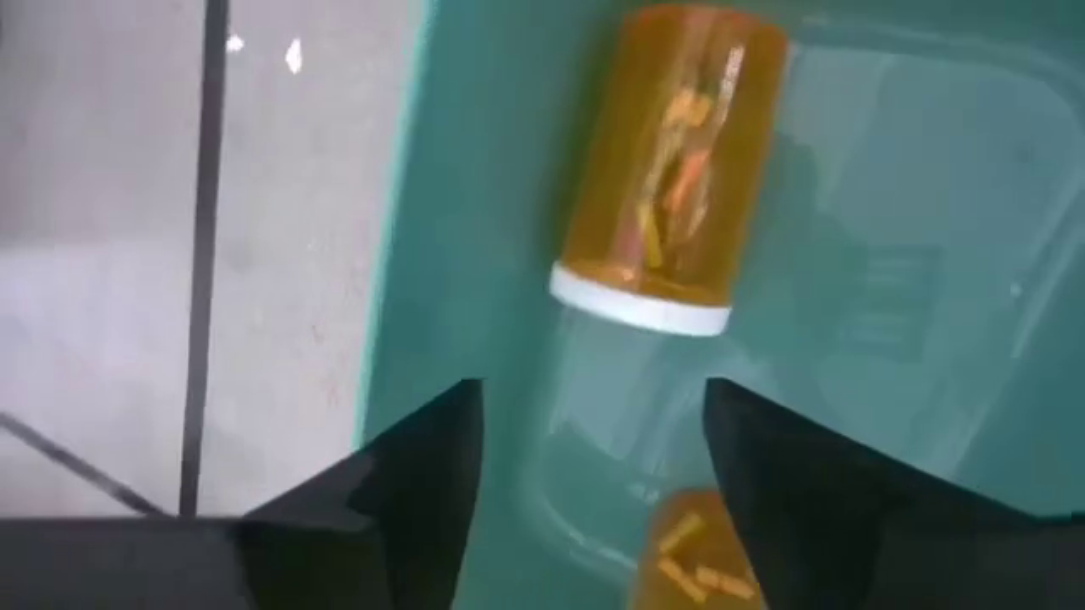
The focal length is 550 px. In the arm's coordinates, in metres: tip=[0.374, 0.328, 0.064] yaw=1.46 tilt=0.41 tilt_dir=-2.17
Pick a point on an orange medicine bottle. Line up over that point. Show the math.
Orange medicine bottle: at (646, 270)
Spot straight below the gripper: (652, 343)
Gap right in the image: about 0.005 m
Gap up in the image: about 0.025 m
Image right, in the arm's axes = (cos(yaw), sin(yaw)) = (cos(1.46), sin(1.46)) = (0.111, 0.994)
Image up, in the arm's axes = (-sin(yaw), cos(yaw)) = (-0.994, 0.111)
Move = gap right * image right + gap up * image up = 0.005 * (0.111, 0.994) + 0.025 * (-0.994, 0.111) = (-0.024, 0.008) m
Target = tip + move = (0.374, 0.328) + (-0.024, 0.008) = (0.350, 0.336) m
Length of the move = sqrt((-0.024)^2 + 0.008^2) = 0.025 m
Lined up before moving (within 0.02 m)? 0.025 >= 0.02, so no
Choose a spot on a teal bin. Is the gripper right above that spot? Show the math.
Teal bin: at (906, 331)
Spot straight below the gripper: (652, 343)
Gap right in the image: about 0.066 m
Gap up in the image: about 0.007 m
Image right, in the arm's axes = (cos(yaw), sin(yaw)) = (cos(1.46), sin(1.46)) = (0.111, 0.994)
Image up, in the arm's axes = (-sin(yaw), cos(yaw)) = (-0.994, 0.111)
Move = gap right * image right + gap up * image up = 0.066 * (0.111, 0.994) + 0.007 * (-0.994, 0.111) = (0.000, 0.066) m
Target = tip + move = (0.374, 0.328) + (0.000, 0.066) = (0.374, 0.394) m
Length of the move = sqrt(0.000^2 + 0.066^2) = 0.066 m
Lined up (within 0.02 m)? 0.066 >= 0.02, so no
